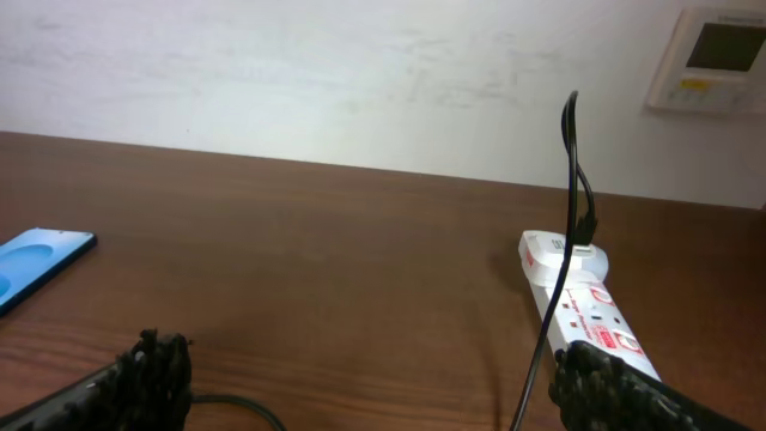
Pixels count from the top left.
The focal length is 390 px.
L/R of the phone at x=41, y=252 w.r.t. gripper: Left.
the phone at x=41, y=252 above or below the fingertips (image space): Above.
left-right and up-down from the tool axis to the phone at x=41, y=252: Left 12.9 inches, then down 4.6 inches.
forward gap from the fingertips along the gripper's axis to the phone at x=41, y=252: 9.8 inches.
